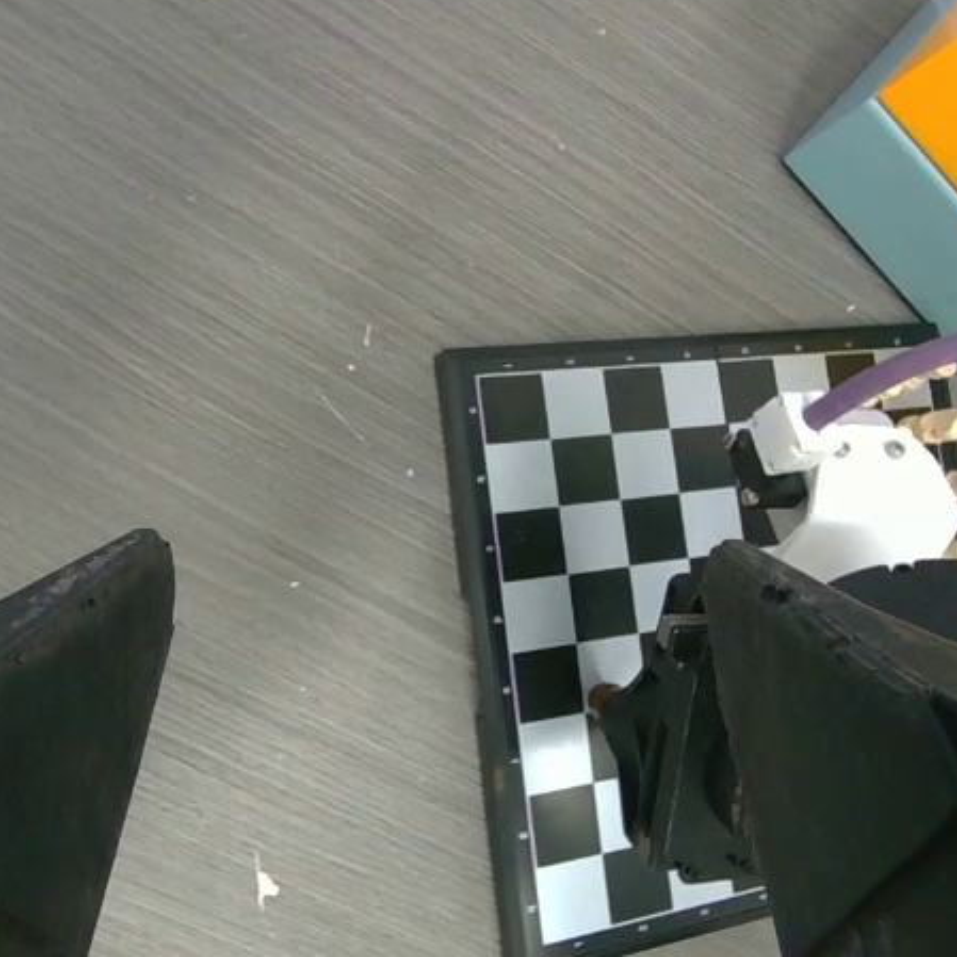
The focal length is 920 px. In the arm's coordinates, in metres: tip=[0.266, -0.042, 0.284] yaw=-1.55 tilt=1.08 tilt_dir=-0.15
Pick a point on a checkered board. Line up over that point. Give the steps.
Checkered board: pixel (587, 425)
Going straight down, the gripper lands at: (260, 596)
Gap right in the image ≈ 0.148 m
Gap up in the image ≈ 0.080 m
Image right, in the arm's axes = (cos(yaw), sin(yaw)) = (cos(-1.55), sin(-1.55)) = (0.021, -1.000)
Image up, in the arm's axes = (-sin(yaw), cos(yaw)) = (1.000, 0.021)
Move = gap right · image right + gap up · image up = 0.148 · (0.021, -1.000) + 0.080 · (1.000, 0.021) = (0.083, -0.146) m
Goal = tip + move = (0.266, -0.042) + (0.083, -0.146) = (0.349, -0.188) m
Length of the move = √(0.083² + (-0.146)²) = 0.168 m
Lined up already (within 0.02 m)? 0.168 ≥ 0.02, so no
